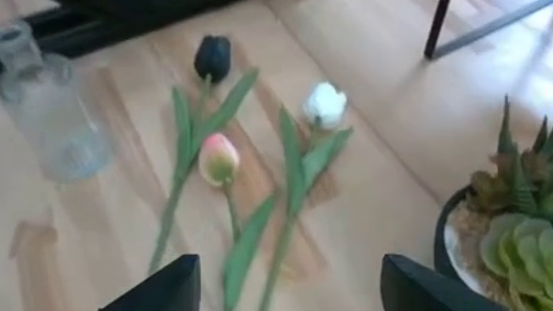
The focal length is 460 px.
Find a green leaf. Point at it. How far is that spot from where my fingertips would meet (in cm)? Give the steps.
Where the fingertips would meet: at (302, 280), depth: about 10.9 cm
Green leaf: at (242, 252), depth: about 33.8 cm
Ahead = object depth - fingertip depth = 33.8 - 10.9 = 22.9 cm
Right of the fingertips: about -2.2 cm
Down from the fingertips: about 1.8 cm
Straight-line distance = sqrt(ahead^2 + right^2 + down^2) = sqrt(22.9^2 + (-2.2)^2 + 1.8^2) = 23.1 cm
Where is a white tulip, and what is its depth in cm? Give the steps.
Location: (324, 105)
Edge pixels: (310, 96), (342, 117)
Size in the image = sqrt((342 - 310)^2 + (117 - 96)^2) = 38 px
Physical size: about 3.2 cm
Depth = focal length * physical size / size in the image = 460 * 3.2 / 38 = 38.7 cm
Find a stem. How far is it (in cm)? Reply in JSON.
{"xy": [283, 241], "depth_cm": 34.4}
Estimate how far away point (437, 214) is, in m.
0.348
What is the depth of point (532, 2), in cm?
48.0
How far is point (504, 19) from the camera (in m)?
0.468
